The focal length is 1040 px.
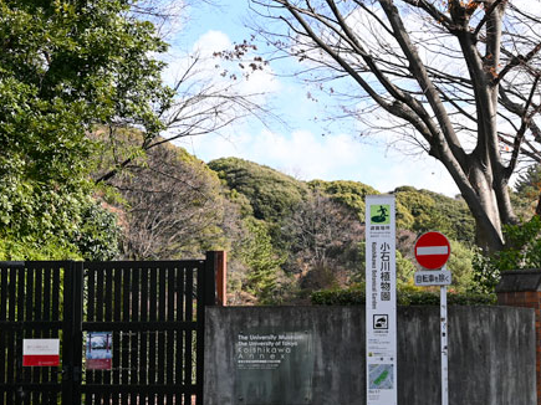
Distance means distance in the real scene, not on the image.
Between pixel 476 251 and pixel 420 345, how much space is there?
23.5 ft

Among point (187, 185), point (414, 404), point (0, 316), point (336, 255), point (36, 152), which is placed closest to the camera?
point (414, 404)

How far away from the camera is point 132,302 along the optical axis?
49.2ft

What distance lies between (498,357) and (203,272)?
4291mm

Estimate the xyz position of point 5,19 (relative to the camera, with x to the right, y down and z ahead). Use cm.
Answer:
(-460, -319, 1853)

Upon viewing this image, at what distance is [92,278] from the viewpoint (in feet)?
49.9

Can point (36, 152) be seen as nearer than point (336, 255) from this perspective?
Yes

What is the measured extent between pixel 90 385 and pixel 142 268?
5.96ft

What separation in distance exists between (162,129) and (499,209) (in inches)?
286

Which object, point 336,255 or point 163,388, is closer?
point 163,388

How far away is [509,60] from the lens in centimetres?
2123

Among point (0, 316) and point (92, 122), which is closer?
point (0, 316)

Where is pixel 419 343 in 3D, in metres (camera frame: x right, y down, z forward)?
(1.89, 1.79, 13.04)

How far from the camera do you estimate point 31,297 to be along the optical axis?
1544cm

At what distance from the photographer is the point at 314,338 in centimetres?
1349

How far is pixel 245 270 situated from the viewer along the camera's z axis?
5020 centimetres

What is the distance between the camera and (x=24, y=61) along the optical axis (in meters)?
19.0

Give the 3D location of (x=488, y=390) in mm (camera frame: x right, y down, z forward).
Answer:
(2704, 2344, 12725)

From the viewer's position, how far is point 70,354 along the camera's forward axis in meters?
15.0

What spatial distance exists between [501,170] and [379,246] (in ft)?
27.2

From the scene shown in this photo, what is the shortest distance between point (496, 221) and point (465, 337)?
300 inches

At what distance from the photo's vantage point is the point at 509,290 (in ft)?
45.5

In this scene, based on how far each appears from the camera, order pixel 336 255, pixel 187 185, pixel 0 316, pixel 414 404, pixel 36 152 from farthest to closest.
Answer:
pixel 336 255 → pixel 187 185 → pixel 36 152 → pixel 0 316 → pixel 414 404
